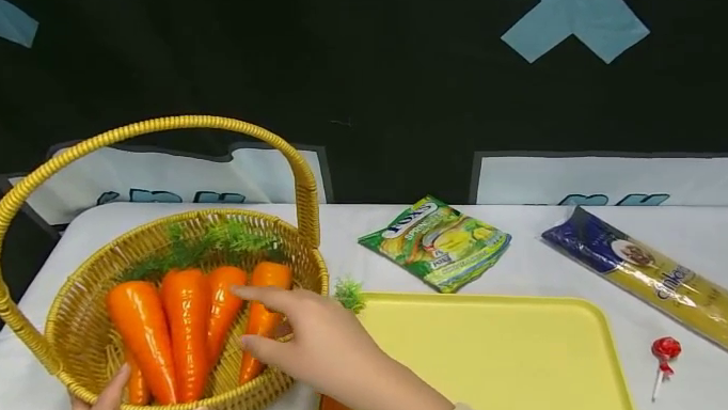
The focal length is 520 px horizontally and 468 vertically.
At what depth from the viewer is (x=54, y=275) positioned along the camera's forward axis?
648 mm

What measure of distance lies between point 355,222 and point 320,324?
32.2 centimetres

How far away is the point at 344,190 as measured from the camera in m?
0.713

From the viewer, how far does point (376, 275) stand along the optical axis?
62.4cm

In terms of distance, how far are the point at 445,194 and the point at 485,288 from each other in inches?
6.82

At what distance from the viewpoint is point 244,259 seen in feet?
2.039

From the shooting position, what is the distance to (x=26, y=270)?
65.1 cm

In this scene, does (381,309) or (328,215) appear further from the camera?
(328,215)

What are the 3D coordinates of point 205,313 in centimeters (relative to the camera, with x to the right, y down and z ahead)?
(-15.3, 11.8, 52.8)

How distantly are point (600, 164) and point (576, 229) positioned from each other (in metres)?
0.114

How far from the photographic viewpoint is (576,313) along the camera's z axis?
1.828ft

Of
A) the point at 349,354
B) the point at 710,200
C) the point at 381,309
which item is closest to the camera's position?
the point at 349,354

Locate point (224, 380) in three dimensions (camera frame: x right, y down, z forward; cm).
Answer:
(-13.3, 18.9, 51.9)

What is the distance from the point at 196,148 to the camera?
63.8cm

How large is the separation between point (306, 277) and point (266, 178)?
0.600 ft

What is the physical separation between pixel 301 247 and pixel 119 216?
29.1 cm

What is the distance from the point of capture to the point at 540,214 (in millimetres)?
682

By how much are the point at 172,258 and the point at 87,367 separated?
5.58 inches

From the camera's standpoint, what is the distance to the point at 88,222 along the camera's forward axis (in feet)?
2.348

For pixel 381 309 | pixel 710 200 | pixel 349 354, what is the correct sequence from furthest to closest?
pixel 710 200
pixel 381 309
pixel 349 354

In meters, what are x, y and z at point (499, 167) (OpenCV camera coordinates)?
(0.178, -0.054, 0.666)

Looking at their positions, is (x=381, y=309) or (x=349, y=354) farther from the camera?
(x=381, y=309)

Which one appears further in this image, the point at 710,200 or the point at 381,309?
the point at 710,200
